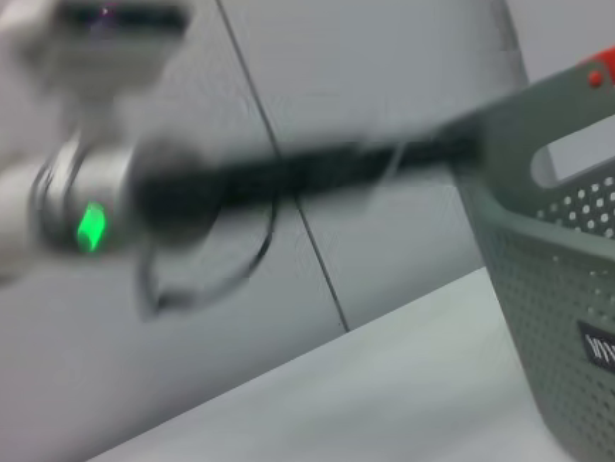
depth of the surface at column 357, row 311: 87.8 centimeters.
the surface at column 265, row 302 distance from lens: 85.2 centimeters.
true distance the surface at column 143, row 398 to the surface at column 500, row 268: 47.8 centimeters.
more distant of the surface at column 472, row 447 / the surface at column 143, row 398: The surface at column 143, row 398.
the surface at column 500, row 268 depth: 46.0 centimeters.
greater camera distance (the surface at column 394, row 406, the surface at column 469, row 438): The surface at column 394, row 406.
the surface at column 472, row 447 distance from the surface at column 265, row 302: 34.9 centimeters.
